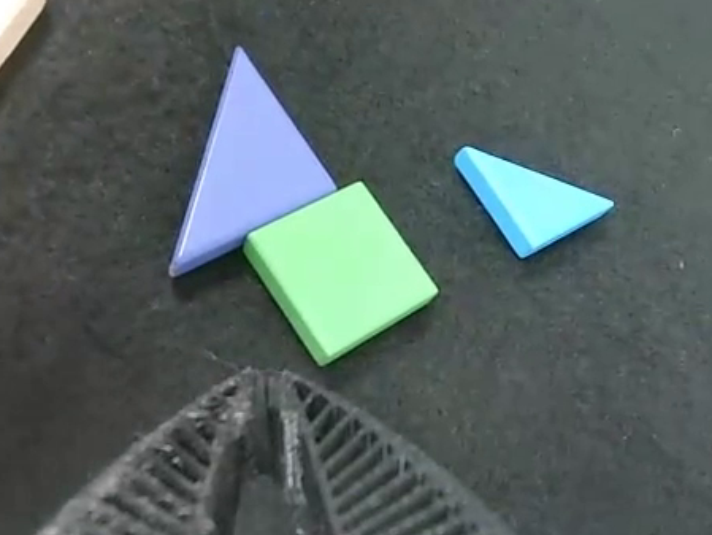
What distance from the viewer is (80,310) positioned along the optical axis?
158 mm

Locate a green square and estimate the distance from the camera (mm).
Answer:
[340, 269], 173 mm

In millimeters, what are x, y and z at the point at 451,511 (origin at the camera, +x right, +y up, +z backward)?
(13, -33, -97)

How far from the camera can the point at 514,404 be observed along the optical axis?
0.18 meters

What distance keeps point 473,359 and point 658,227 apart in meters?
0.08

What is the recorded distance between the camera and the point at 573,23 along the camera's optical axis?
24.6 centimetres

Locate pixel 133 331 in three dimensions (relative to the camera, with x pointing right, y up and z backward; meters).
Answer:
(-0.050, -0.014, -0.160)

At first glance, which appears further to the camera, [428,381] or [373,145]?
[373,145]

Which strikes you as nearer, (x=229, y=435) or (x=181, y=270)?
(x=229, y=435)

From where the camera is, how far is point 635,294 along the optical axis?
0.685 ft

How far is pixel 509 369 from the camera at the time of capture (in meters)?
0.19

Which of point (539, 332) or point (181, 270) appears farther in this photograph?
point (539, 332)

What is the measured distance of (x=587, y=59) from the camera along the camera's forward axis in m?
0.24

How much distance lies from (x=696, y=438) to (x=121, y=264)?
155 millimetres

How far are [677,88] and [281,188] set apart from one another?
0.15 m

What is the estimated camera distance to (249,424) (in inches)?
4.79

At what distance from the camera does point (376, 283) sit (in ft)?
0.57
